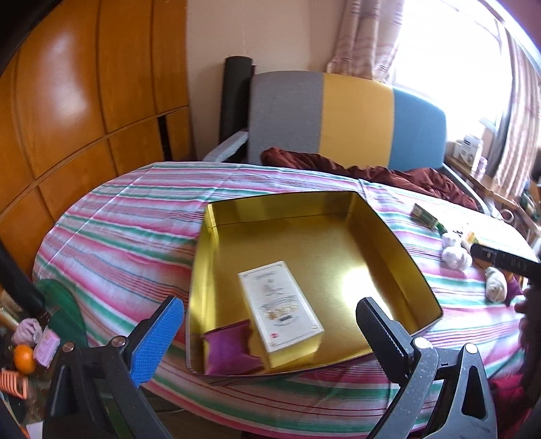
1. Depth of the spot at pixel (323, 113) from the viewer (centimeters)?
approximately 87.3 centimeters
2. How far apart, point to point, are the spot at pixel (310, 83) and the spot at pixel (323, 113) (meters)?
approximately 0.180 meters
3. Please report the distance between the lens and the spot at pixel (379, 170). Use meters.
approximately 0.530 meters
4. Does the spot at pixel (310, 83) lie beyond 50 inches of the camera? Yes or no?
no
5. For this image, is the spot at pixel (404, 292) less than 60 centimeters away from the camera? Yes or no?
yes
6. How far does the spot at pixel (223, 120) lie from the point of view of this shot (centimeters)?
approximately 104.7 centimeters
